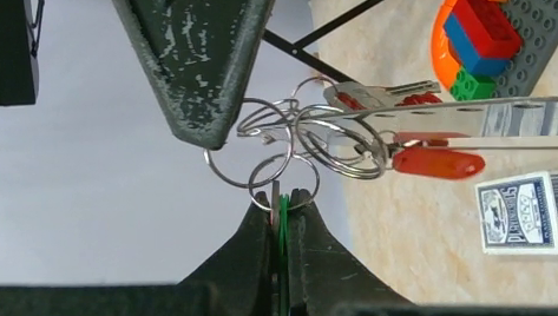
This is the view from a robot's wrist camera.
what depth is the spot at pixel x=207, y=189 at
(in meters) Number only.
0.800
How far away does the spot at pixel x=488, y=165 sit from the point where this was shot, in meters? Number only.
0.482
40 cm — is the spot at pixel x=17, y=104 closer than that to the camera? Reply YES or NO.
NO
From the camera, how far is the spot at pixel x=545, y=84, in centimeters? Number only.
41.3
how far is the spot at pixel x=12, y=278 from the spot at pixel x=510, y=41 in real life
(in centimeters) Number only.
66.7
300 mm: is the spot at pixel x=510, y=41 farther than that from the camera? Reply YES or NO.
YES
